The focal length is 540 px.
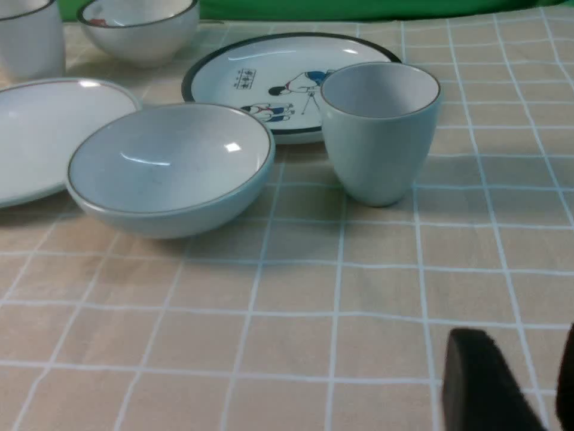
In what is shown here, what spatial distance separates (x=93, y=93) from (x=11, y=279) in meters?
0.20

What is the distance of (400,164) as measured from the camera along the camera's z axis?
329 millimetres

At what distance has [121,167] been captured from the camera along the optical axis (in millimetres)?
380

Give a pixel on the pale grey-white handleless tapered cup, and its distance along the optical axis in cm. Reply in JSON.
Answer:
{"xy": [378, 131], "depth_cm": 30.9}

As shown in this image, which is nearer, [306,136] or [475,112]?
[306,136]

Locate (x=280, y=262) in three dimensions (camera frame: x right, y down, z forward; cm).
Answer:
(-0.4, 2.9, 33.3)

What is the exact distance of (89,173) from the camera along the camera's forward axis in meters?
0.36

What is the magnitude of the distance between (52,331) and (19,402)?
43 mm

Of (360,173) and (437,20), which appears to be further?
(437,20)

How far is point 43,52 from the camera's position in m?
0.50

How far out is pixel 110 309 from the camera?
31.5 cm

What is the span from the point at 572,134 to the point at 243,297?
11.41 inches

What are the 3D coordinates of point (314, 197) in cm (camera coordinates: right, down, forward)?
(1.9, -1.2, 37.8)

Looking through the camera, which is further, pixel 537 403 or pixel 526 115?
pixel 526 115

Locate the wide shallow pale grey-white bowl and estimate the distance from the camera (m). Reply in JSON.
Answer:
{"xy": [171, 167], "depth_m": 0.404}

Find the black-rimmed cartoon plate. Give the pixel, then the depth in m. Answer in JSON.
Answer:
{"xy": [267, 78], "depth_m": 0.510}

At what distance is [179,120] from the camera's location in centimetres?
40.4

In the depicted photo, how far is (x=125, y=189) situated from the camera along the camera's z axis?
1.225 ft

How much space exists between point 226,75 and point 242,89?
2.9cm

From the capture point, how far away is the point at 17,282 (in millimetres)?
338
